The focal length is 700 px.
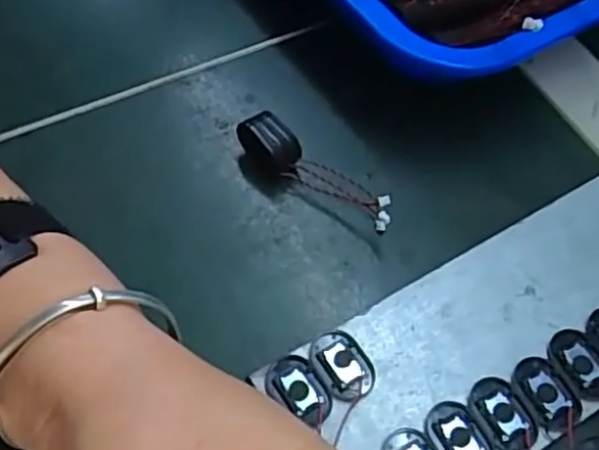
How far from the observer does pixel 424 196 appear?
319 millimetres

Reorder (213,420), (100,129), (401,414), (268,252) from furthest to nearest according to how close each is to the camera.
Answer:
(100,129) → (268,252) → (401,414) → (213,420)

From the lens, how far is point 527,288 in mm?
292

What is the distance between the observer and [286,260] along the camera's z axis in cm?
30.1

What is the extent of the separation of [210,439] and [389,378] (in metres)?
0.111

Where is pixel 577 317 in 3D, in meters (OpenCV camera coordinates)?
(0.112, 0.037, 0.285)

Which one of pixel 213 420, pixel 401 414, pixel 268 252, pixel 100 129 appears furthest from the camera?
pixel 100 129

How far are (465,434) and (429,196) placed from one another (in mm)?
109

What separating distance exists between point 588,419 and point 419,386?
64 millimetres

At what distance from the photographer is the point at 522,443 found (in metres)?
0.259

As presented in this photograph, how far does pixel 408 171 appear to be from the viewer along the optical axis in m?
0.326

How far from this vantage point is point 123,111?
339 mm

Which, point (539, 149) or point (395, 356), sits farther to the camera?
point (539, 149)

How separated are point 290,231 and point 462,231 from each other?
75mm

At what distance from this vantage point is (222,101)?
1.118 feet

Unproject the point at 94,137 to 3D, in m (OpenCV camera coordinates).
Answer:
(-0.098, -0.042, 0.330)

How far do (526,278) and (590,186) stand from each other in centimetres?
6.1

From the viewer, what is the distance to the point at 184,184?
1.039ft

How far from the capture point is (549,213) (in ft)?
1.026

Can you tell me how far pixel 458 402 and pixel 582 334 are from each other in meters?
0.059

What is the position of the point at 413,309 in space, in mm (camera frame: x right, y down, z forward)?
(46, 34, 284)

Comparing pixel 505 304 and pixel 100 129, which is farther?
pixel 100 129

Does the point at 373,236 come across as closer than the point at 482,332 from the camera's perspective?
No
